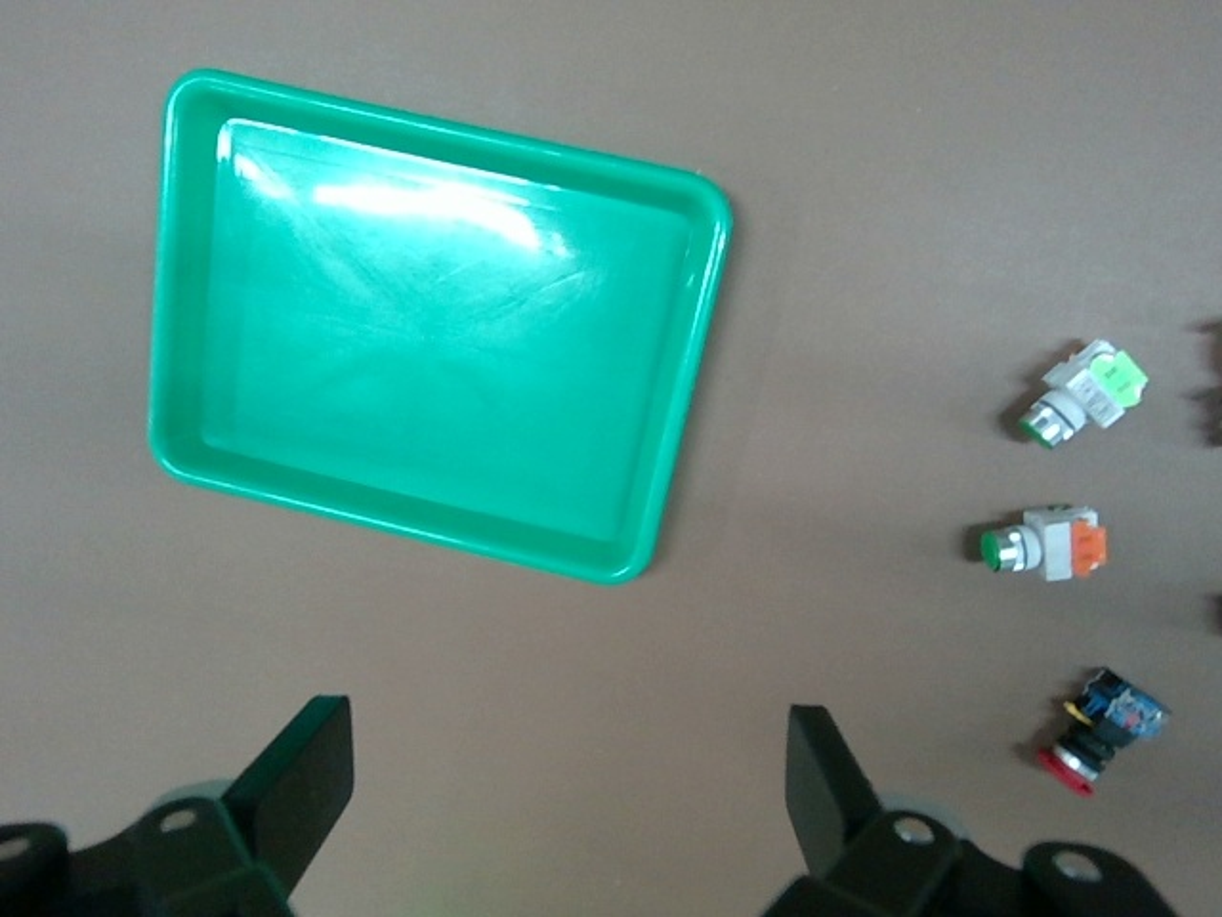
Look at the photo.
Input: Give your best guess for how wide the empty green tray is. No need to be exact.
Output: 34 cm
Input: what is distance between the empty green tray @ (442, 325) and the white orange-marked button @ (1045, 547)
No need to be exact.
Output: 39 cm
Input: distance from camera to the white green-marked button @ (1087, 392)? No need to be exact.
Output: 42 cm
